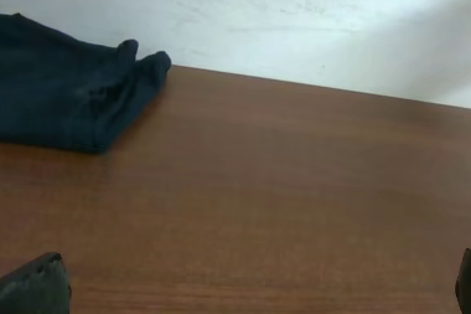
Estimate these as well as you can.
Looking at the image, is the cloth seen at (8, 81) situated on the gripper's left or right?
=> Left.
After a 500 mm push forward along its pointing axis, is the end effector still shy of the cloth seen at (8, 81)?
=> No.
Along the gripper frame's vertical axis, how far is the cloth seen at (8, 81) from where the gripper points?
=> Down: 62 mm.
